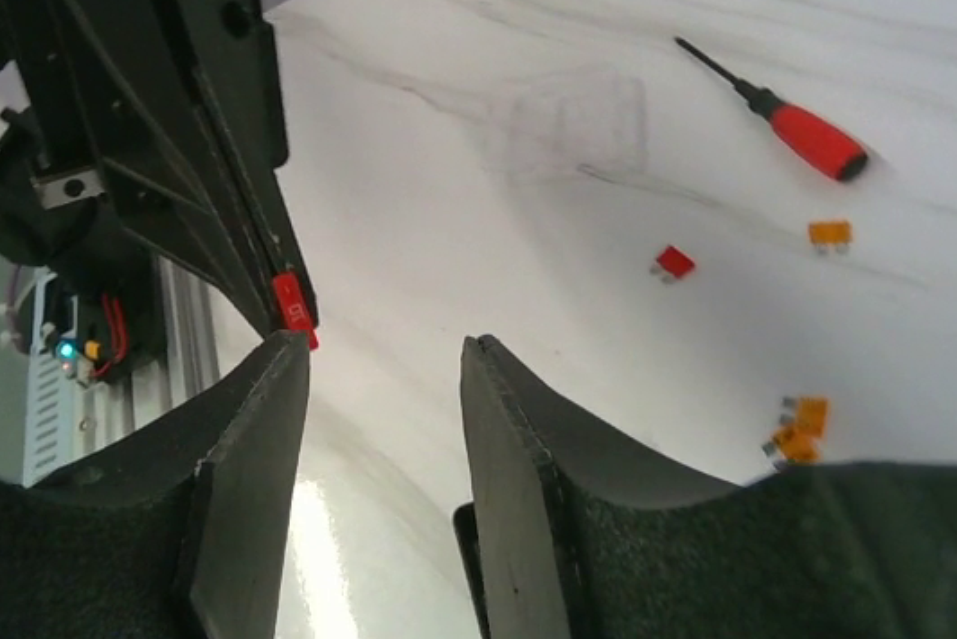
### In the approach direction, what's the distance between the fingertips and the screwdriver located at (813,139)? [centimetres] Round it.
About 22 centimetres along the axis.

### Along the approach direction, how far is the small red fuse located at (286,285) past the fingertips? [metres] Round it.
Approx. 0.02 metres.

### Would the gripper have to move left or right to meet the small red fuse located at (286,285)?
Pretty sure it's left.

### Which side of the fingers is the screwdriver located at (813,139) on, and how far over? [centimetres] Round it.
24 centimetres to the right, roughly.

